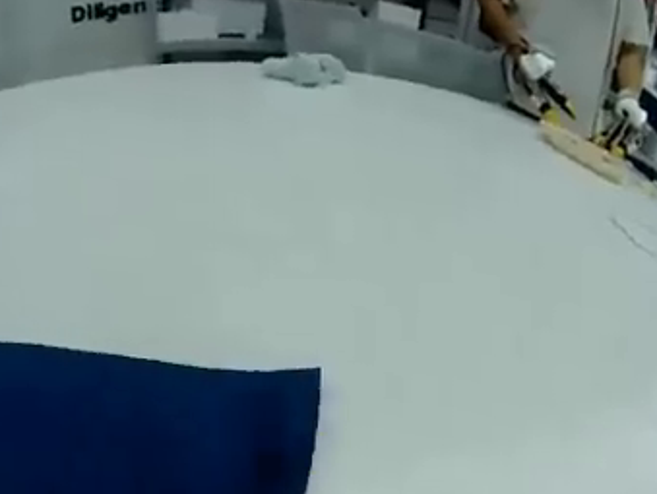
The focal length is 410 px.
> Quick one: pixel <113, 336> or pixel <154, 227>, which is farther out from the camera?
pixel <154, 227>
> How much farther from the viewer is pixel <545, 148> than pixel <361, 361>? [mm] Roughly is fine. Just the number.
525
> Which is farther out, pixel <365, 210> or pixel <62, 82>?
pixel <62, 82>
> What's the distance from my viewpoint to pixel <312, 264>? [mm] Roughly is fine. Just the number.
229
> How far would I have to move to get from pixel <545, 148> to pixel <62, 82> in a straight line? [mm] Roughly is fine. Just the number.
929
